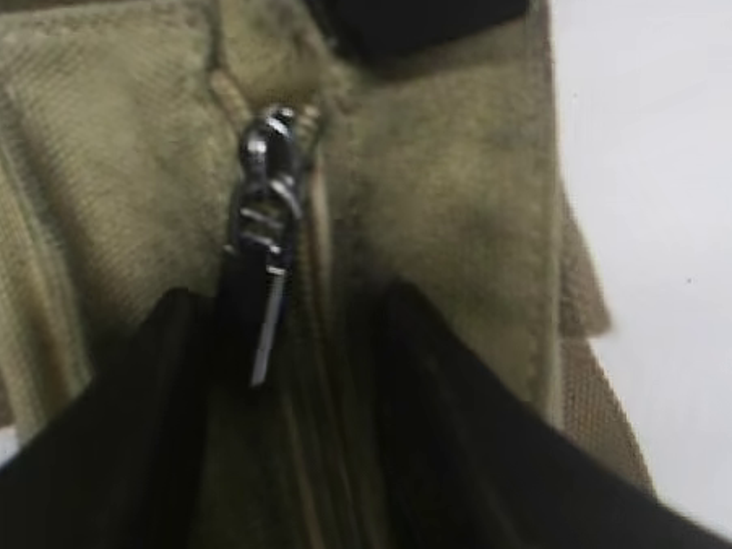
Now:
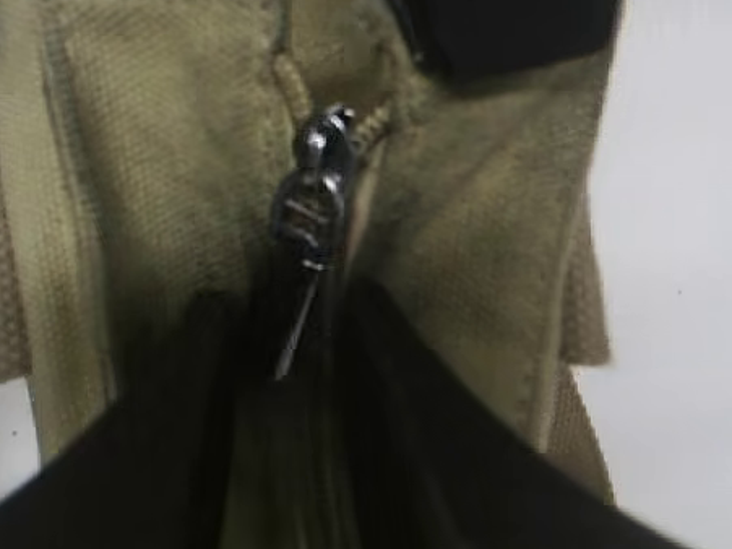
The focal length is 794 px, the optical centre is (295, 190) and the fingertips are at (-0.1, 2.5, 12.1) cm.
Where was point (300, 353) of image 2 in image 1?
[278, 357]
